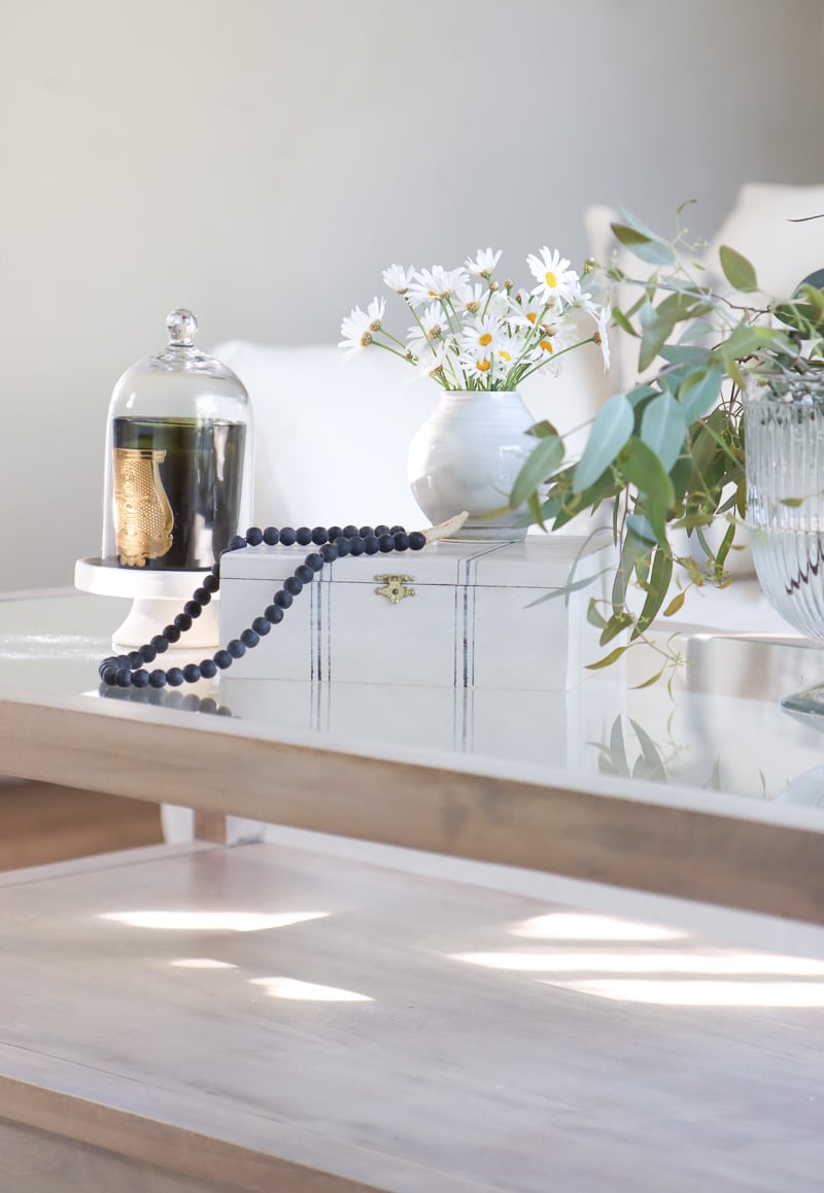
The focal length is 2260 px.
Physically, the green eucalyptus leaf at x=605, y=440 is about 0.06 meters in length.
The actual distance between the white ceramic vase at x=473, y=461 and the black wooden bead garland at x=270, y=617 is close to 0.21 meters.
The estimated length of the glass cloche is 0.20 meters.
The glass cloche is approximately 0.11 meters in width.
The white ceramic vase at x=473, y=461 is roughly 0.08 meters across.
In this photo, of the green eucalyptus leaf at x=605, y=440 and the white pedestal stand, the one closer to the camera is the green eucalyptus leaf.
